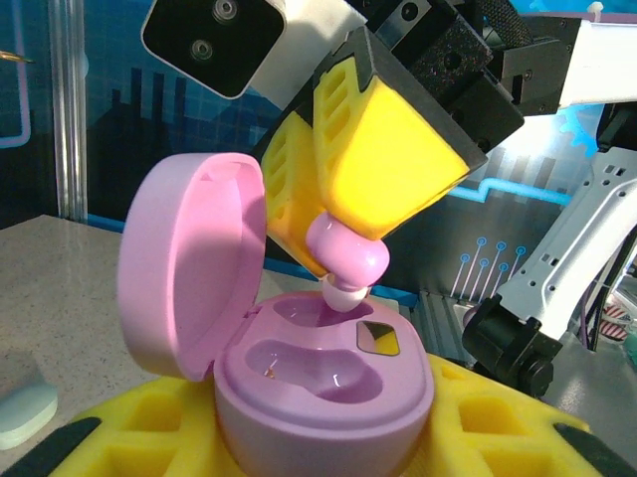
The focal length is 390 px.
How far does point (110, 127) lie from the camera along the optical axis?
74.4 cm

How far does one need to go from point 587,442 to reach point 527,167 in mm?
694

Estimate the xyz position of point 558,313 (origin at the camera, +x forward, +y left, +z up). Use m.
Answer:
(0.380, -0.238, -0.075)

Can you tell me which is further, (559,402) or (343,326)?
(559,402)

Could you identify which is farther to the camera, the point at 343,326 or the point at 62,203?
the point at 62,203

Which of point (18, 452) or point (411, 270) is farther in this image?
point (411, 270)

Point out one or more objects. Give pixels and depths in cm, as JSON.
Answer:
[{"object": "pink case", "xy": [328, 388], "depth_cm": 6.9}, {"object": "pink earbud", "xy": [346, 257], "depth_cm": 8.7}]

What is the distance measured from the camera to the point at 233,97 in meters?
0.157

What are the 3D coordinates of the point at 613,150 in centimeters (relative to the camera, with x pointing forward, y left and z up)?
(37.8, -29.1, 8.6)

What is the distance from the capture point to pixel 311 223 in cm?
10.2

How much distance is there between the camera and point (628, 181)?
0.359m

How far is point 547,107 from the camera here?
0.241 meters

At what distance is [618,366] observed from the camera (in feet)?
2.110

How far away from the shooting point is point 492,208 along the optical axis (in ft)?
2.251

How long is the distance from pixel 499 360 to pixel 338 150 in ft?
1.229

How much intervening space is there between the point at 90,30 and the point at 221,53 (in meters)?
0.724

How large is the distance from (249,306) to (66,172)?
2.730 feet

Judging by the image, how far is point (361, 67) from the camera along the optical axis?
103mm
